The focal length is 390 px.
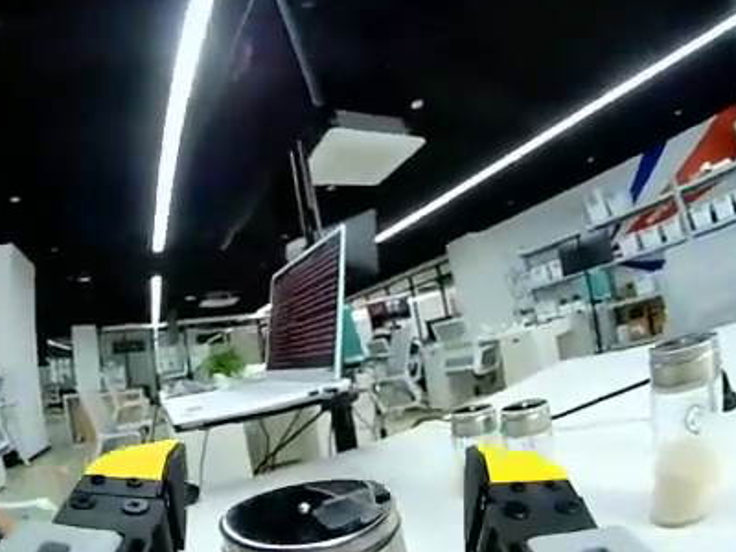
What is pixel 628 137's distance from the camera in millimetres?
4106

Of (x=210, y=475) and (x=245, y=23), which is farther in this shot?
(x=210, y=475)

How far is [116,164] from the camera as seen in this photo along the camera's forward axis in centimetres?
284.4

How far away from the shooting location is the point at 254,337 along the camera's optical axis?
492.4 cm

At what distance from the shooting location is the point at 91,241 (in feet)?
12.85

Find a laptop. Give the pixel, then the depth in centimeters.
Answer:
(302, 321), 69.4 centimeters

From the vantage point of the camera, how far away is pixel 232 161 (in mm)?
796

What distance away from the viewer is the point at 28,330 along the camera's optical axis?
3.38 m

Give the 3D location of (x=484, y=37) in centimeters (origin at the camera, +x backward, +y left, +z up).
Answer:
(-252.4, -96.2, 184.5)

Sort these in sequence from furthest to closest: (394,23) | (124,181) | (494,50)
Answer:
(124,181) → (494,50) → (394,23)

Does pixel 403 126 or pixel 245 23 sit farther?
pixel 403 126

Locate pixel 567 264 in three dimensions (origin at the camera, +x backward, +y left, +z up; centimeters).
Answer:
(-356.9, -203.4, 11.6)

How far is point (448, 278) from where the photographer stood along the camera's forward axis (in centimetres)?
579.4

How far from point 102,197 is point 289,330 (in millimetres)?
3643

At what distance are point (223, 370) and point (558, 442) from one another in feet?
9.57

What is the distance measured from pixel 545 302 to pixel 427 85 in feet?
10.42

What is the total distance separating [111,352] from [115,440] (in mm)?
3386

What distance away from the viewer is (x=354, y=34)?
2327 millimetres

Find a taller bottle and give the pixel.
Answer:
[687, 431]
